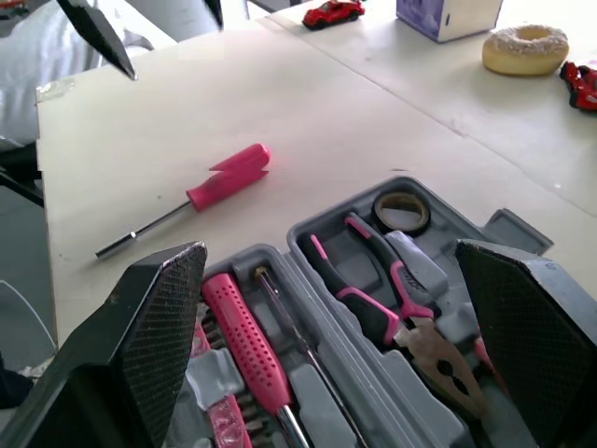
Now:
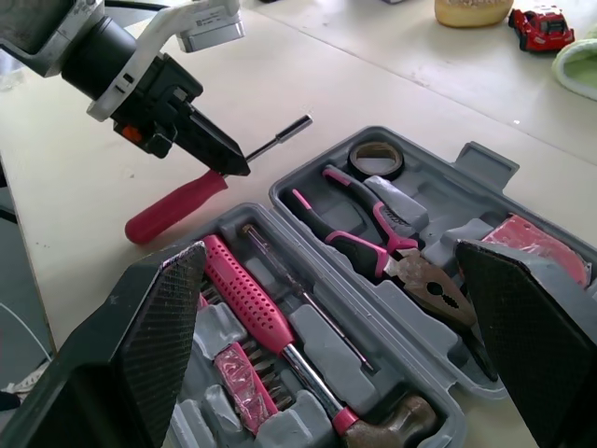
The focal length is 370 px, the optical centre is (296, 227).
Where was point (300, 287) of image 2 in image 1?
[305, 344]
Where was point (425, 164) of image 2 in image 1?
[452, 225]
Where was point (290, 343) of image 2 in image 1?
[286, 404]
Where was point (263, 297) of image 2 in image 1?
[266, 349]
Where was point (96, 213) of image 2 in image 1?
[119, 231]
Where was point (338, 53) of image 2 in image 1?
[377, 91]
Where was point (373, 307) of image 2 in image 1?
[377, 379]
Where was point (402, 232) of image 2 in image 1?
[418, 299]
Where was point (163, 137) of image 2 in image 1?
moved
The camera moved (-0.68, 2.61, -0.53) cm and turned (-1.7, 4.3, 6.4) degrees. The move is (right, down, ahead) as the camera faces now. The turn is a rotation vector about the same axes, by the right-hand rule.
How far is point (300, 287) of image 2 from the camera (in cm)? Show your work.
Same point in image 1: (305, 344)
Lens distortion: small
With the camera's turn undone = (305, 344) rotated by (1.7, -4.3, -6.4) degrees = (290, 332)
Parallax in y = 332 - 287 = 45 px
Pixels from centre = 332 - 227 = 105 px
Depth = (focal length · move down - pixels from centre · move ahead) / parallax = (370 · 2.61 - 105 · (-0.53)) / 45 = (965.7 - (-55.65)) / 45 = 1021.35 / 45 = 22.7 cm
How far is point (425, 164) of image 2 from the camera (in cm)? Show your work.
Same point in image 1: (452, 225)
Lens distortion: small
With the camera's turn undone = (452, 225) rotated by (1.7, -4.3, -6.4) degrees = (419, 199)
Parallax in y = 199 - 164 = 35 px
Pixels from centre = 199 - 227 = -28 px
Depth = (focal length · move down - pixels from centre · move ahead) / parallax = (370 · 2.61 - (-28) · (-0.53)) / 35 = (965.7 - 14.84) / 35 = 950.86 / 35 = 27.2 cm
